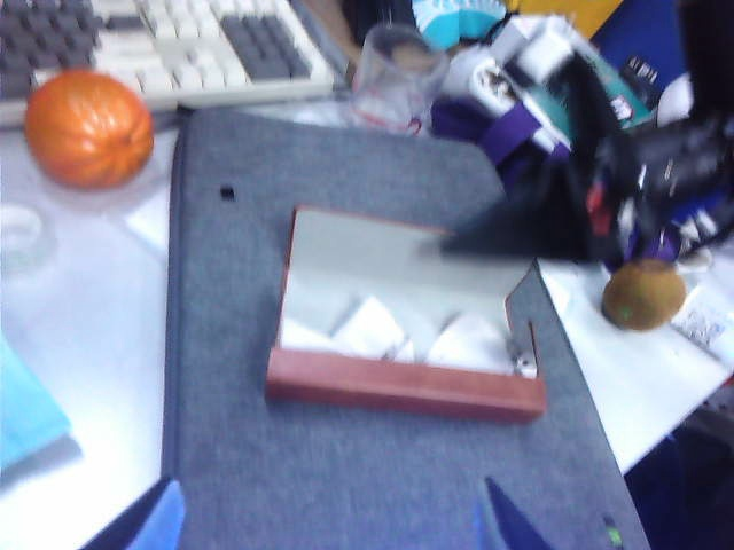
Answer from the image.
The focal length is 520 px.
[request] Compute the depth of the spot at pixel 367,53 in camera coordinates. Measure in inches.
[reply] ~17.5 inches
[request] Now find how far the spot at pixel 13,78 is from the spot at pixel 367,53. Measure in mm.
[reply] ~262 millimeters
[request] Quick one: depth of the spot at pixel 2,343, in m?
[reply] ~0.252 meters
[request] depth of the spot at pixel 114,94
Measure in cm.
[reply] ~33.6 centimeters
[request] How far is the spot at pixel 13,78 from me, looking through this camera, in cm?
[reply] ~35.4 centimeters
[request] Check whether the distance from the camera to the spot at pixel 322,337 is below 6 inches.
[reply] No
